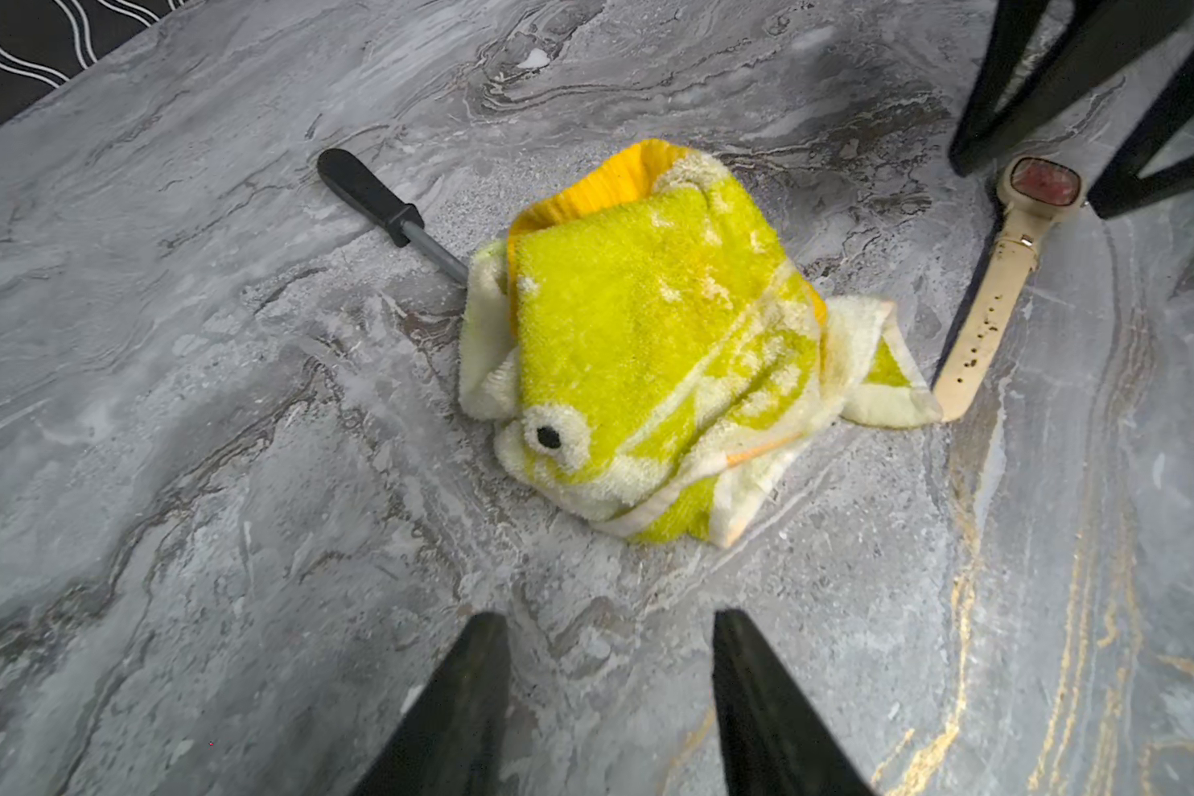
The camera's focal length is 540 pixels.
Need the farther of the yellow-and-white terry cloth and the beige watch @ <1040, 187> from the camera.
beige watch

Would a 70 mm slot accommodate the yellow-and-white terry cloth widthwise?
no

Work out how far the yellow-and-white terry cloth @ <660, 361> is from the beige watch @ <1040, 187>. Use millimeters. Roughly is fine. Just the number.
219

